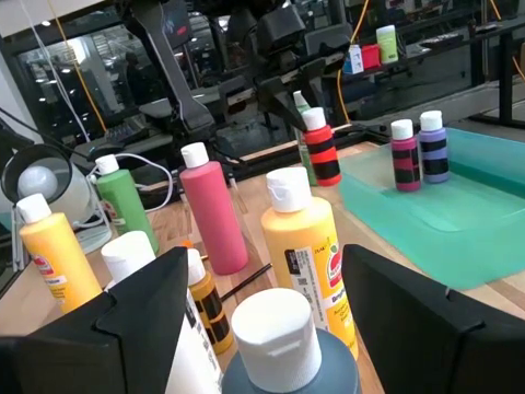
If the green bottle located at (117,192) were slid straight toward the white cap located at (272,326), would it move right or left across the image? right
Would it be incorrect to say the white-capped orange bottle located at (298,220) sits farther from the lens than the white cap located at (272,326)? no
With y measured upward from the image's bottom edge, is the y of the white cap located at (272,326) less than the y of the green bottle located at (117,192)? yes
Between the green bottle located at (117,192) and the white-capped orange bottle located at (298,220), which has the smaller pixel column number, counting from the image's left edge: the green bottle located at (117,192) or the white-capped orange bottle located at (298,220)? the green bottle
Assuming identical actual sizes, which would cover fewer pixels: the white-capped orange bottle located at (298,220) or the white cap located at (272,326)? the white-capped orange bottle
